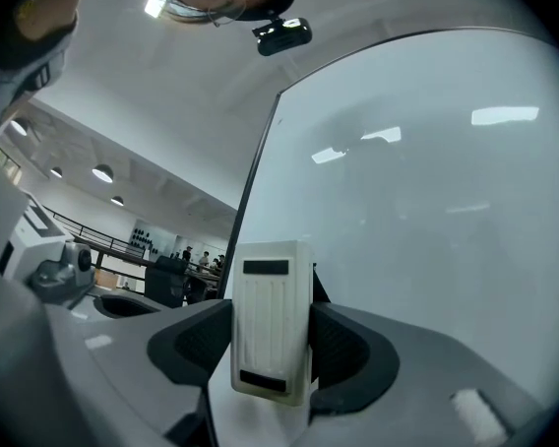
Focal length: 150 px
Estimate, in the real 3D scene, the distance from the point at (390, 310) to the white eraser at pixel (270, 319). Measured in 3D, the distance from the point at (390, 310) to the white eraser at pixel (270, 319) is 93 millimetres.
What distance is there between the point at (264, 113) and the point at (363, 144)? As the crow flies, the point at (264, 113) to the point at (363, 144) is 2719 millimetres.
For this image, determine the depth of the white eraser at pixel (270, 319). The camera's distance to the white eraser at pixel (270, 319) comes out to 83 millimetres.
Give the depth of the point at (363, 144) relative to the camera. The distance between the lens and the point at (363, 144) is 161 millimetres.
